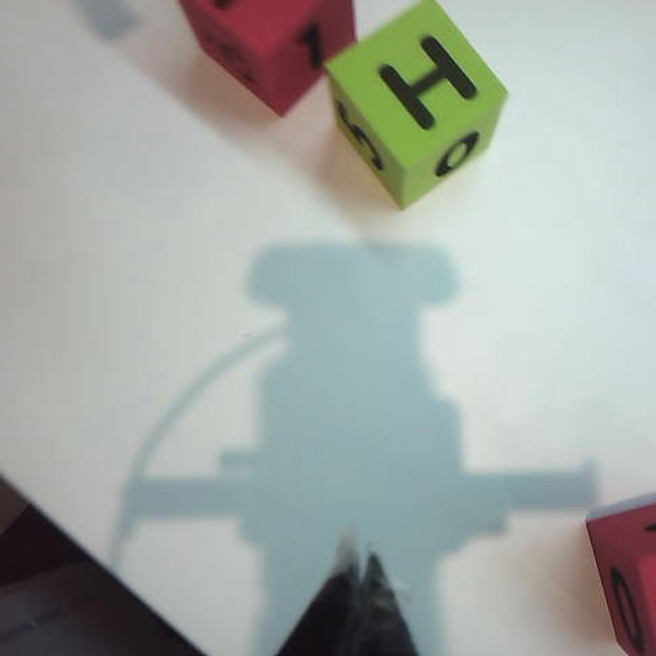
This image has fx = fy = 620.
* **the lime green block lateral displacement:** 0.2 inches to the right
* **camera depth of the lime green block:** 9.2 inches
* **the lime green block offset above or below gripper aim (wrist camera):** 1.2 inches up
